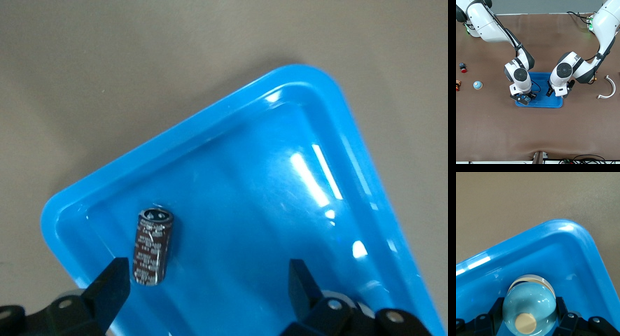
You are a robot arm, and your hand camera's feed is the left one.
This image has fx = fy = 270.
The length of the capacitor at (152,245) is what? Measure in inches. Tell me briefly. The longest visible dimension of the capacitor at (152,245) is 2.7 inches.
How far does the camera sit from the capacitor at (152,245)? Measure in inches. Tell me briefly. Looking through the camera, the capacitor at (152,245) is about 8.8 inches away.
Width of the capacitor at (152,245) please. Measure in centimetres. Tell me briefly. To fit around the capacitor at (152,245), the fingers should spread 2.8 centimetres.
